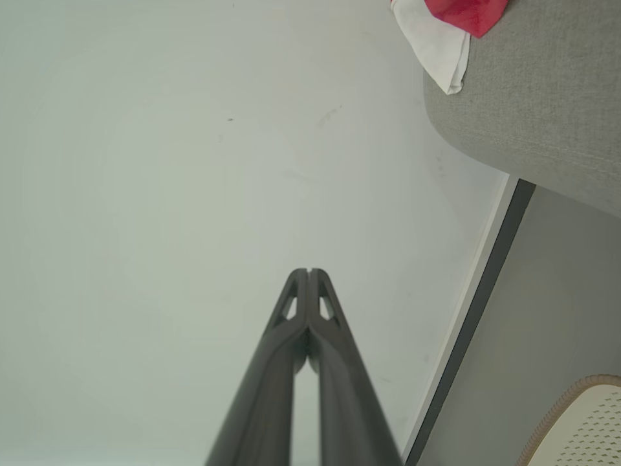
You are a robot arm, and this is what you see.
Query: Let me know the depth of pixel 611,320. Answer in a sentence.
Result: The depth of pixel 611,320 is 17.9 in.
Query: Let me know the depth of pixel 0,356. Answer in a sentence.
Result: The depth of pixel 0,356 is 27.8 in.
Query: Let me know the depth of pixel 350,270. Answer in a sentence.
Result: The depth of pixel 350,270 is 26.4 in.
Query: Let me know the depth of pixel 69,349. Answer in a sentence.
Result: The depth of pixel 69,349 is 28.1 in.
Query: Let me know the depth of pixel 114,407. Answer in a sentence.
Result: The depth of pixel 114,407 is 31.2 in.
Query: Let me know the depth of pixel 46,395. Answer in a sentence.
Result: The depth of pixel 46,395 is 30.0 in.
